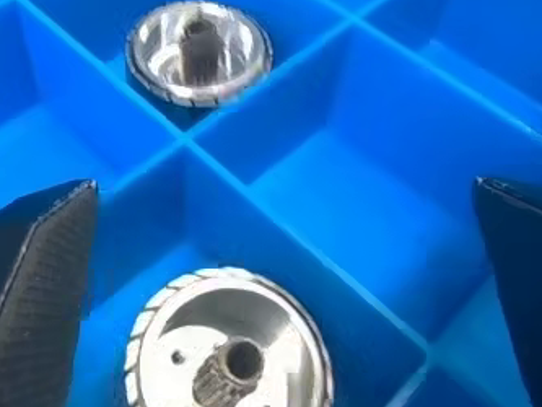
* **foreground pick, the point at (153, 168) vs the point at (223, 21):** point at (153, 168)
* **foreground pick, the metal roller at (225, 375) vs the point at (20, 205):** point at (20, 205)
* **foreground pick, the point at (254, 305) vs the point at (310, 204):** point at (254, 305)
